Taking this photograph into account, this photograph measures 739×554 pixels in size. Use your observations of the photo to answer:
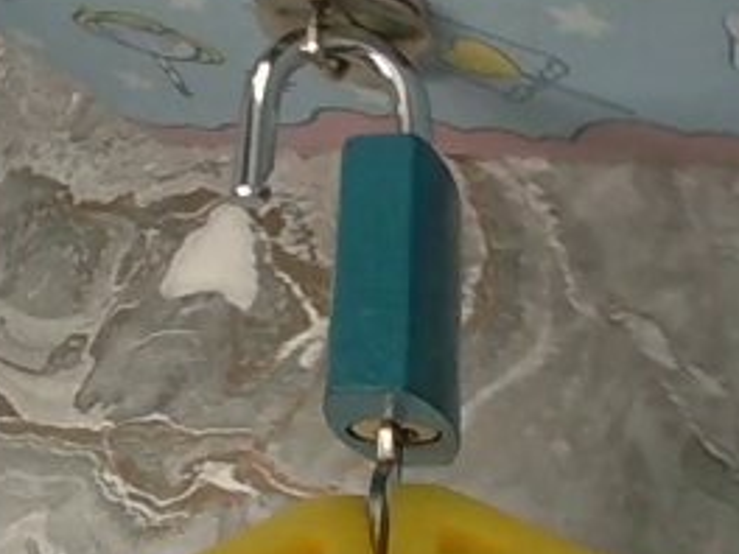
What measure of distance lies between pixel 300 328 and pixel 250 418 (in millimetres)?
15

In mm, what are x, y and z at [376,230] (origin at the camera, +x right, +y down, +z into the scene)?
(1, -4, 97)

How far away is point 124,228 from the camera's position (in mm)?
198

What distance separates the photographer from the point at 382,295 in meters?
0.094

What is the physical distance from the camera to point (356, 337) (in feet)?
0.306

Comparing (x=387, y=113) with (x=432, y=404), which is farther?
(x=387, y=113)

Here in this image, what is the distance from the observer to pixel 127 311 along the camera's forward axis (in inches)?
7.44

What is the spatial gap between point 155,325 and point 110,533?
1.31 inches

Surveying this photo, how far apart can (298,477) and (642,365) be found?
0.167 feet

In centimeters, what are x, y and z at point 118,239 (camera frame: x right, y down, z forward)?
(-4.5, -0.7, 19.8)

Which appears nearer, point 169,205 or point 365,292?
point 365,292

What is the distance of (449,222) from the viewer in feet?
0.331

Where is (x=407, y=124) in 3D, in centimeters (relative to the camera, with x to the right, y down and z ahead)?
(0.4, -1.5, 10.8)

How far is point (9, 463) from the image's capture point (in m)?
0.191

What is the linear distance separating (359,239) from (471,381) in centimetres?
5.4

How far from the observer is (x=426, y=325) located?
0.307ft

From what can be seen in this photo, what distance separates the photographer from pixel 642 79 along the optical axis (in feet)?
0.392

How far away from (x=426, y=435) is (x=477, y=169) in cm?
7.0

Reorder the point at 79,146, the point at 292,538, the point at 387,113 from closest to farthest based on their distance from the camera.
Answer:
the point at 292,538 → the point at 387,113 → the point at 79,146

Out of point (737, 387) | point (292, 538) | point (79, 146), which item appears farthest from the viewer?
point (79, 146)

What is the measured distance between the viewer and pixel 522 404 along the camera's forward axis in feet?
0.463

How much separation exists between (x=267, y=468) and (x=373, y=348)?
0.073 metres

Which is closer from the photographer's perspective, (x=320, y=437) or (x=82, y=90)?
(x=320, y=437)
